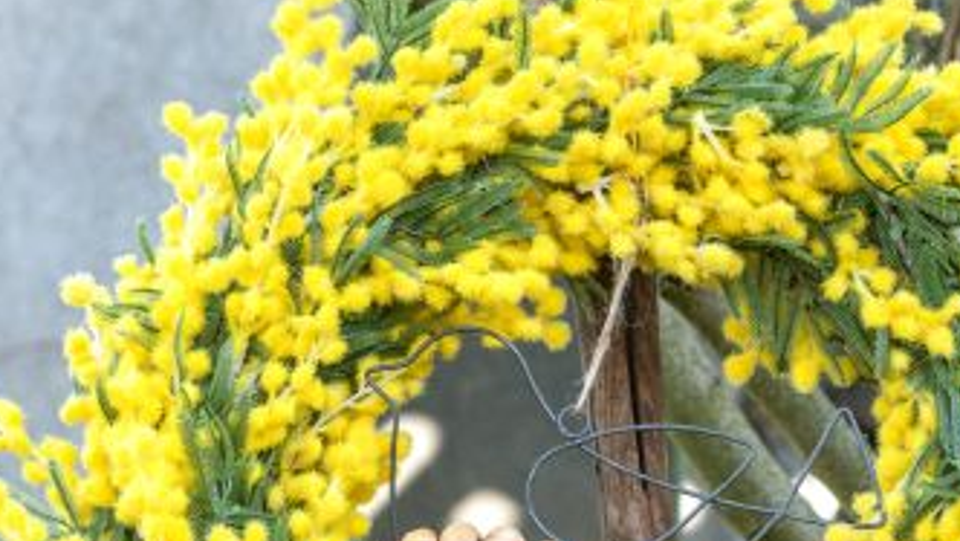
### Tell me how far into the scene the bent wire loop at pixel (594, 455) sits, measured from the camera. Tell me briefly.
Somewhere near 93.6 cm.

